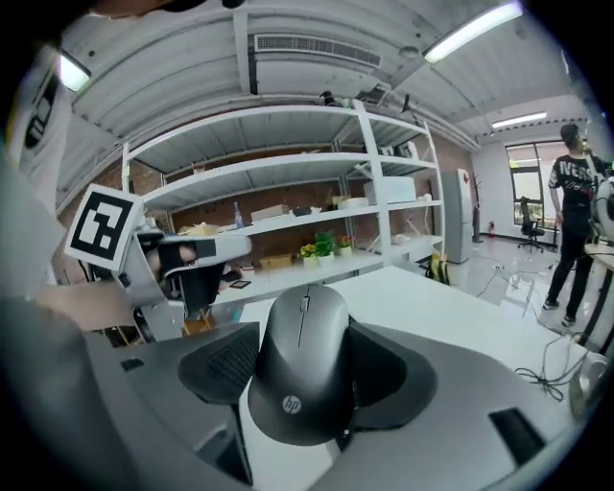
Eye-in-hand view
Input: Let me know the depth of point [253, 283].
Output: Point [253, 283] sits about 3.6 feet away.
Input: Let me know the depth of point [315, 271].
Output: Point [315, 271] sits about 3.6 feet away.
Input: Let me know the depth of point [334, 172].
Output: Point [334, 172] sits about 4.3 feet away.
